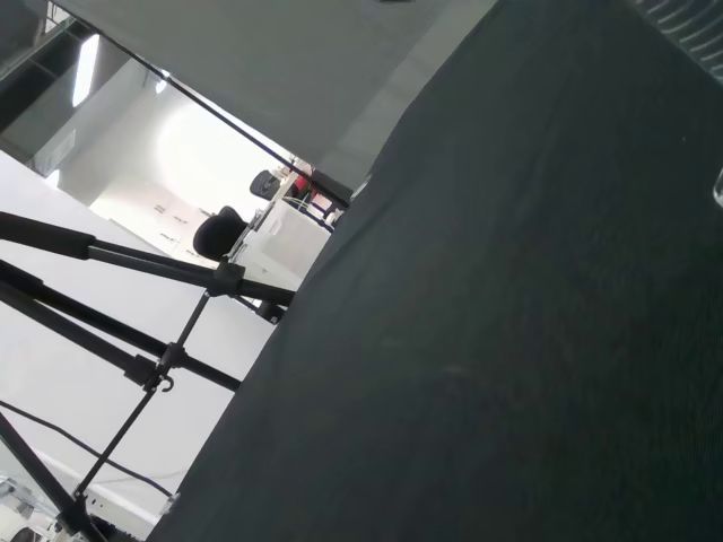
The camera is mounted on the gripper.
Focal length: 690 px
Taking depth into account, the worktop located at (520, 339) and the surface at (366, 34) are 68.4 inches apart.
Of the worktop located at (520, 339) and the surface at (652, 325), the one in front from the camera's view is the surface at (652, 325).
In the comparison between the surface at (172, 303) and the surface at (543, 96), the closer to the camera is the surface at (543, 96).
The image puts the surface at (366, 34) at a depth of 71.8 inches.
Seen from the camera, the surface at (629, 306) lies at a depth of 6.8 inches.
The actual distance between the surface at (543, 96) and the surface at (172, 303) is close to 77.0 inches.
